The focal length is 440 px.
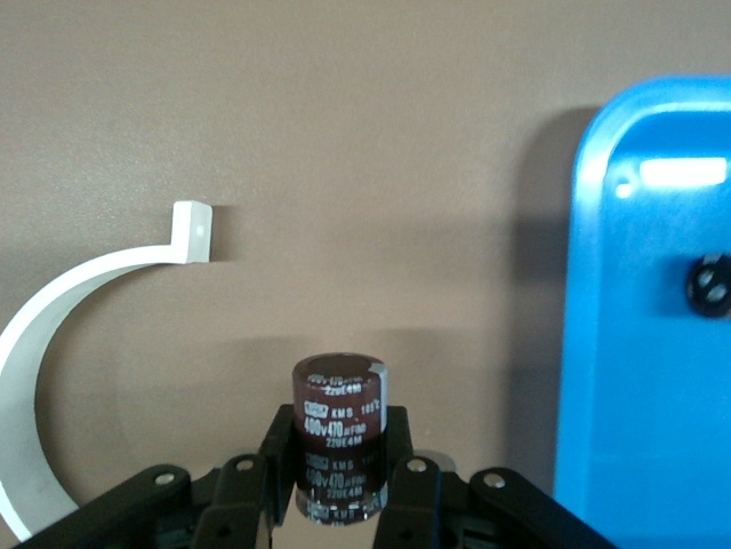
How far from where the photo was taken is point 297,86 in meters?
0.19

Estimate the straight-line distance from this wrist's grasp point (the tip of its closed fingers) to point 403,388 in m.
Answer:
0.06

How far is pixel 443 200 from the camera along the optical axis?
7.89 inches

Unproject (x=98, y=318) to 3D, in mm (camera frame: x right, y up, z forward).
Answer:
(-125, -18, 202)

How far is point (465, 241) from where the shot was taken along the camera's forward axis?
20.3 cm

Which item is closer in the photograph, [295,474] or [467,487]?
[467,487]

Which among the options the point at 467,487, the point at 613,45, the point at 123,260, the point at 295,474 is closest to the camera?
the point at 467,487

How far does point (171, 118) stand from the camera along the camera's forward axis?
19.2 centimetres

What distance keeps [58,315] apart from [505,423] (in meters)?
0.21

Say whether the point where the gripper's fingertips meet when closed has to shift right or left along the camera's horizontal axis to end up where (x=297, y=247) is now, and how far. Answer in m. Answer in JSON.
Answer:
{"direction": "left", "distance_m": 0.022}

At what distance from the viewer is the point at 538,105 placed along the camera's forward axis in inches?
7.73

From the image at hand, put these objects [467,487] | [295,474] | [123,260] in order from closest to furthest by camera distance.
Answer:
[467,487] < [295,474] < [123,260]

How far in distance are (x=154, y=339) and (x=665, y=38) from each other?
0.27m

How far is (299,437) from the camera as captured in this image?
13.6cm

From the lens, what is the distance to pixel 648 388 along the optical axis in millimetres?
213

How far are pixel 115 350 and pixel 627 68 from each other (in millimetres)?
266

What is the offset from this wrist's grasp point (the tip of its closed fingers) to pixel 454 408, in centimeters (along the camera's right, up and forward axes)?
(5.1, 0.0, 4.9)

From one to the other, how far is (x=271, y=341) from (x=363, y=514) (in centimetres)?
9.5

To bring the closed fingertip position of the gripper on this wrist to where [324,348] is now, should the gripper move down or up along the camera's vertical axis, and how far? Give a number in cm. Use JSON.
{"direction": "up", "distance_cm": 3.0}

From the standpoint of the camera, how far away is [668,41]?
195 mm

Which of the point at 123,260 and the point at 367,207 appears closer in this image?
the point at 123,260

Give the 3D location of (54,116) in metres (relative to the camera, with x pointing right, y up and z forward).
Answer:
(-0.137, 0.071, 0.191)

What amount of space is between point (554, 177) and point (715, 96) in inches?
2.45

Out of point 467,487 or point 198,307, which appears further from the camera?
point 198,307

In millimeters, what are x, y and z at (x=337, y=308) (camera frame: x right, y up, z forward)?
(-15, -13, 205)

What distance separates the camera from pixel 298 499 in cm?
13.8

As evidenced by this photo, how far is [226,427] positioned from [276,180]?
0.389 feet
